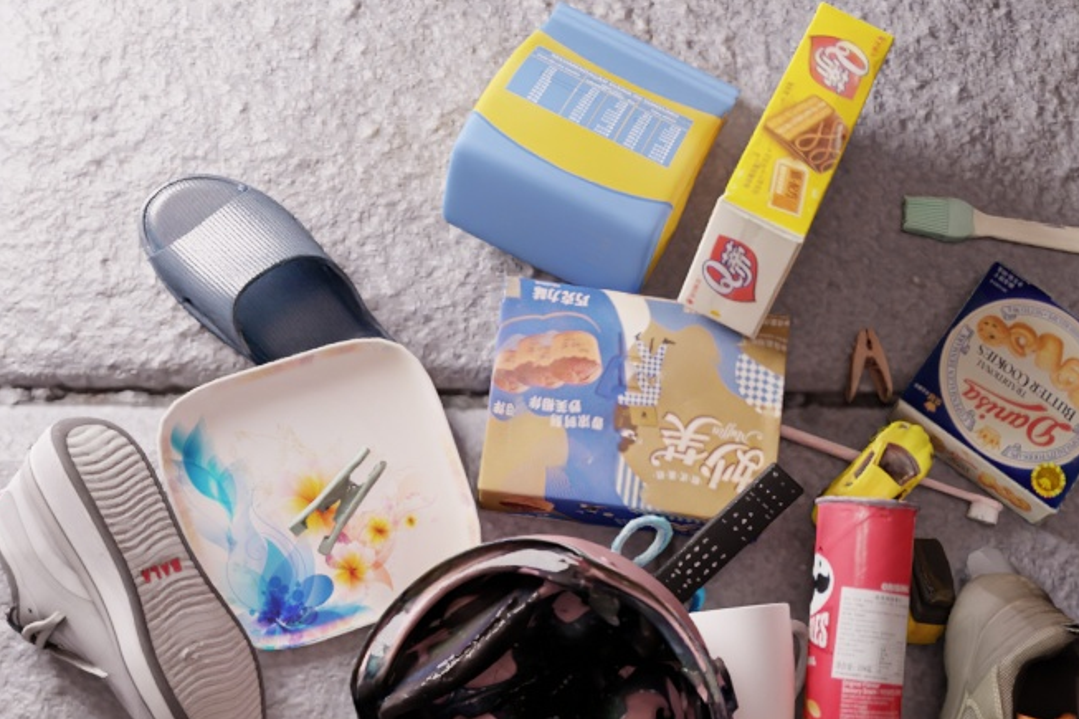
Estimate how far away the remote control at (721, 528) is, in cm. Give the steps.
Opposite edges: (670, 591), (789, 475)
Physical span across the line of sight ≈ 11.3 cm
Apparent span = √((789 − 670)² + (591 − 475)²) = 166 px
Focal length ≈ 1520 px
Depth = focal length × physical span ÷ apparent span = 1520 × 11.3 ÷ 166 = 103.5 cm
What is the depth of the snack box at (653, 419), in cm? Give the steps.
Opposite edges: (489, 390), (779, 431)
Physical span across the line of sight ≈ 20.7 cm
Apparent span = √((779 − 489)² + (431 − 390)²) = 293 px
Depth = focal length × physical span ÷ apparent span = 1520 × 20.7 ÷ 293 = 107.4 cm
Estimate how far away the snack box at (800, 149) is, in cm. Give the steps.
Opposite edges: (857, 18), (713, 319)
Physical span across the line of sight ≈ 23.4 cm
Apparent span = √((857 − 713)² + (319 − 18)²) = 334 px
Depth = focal length × physical span ÷ apparent span = 1520 × 23.4 ÷ 334 = 106.5 cm
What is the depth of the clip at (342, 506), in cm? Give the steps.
Opposite edges: (381, 459), (318, 553)
Physical span across the line of sight ≈ 7.5 cm
Apparent span = √((381 − 318)² + (553 − 459)²) = 113 px
Depth = focal length × physical span ÷ apparent span = 1520 × 7.5 ÷ 113 = 100.9 cm
